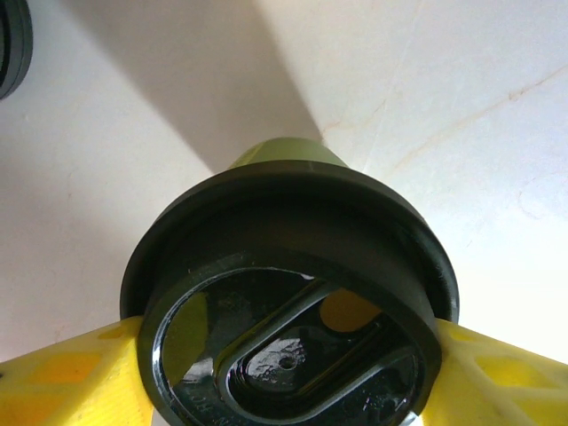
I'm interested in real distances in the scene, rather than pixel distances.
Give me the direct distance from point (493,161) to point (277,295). About 0.164 m.
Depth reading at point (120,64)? 0.169 m or so.
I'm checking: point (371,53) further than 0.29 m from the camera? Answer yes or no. no
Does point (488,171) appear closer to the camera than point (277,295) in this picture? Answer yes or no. no
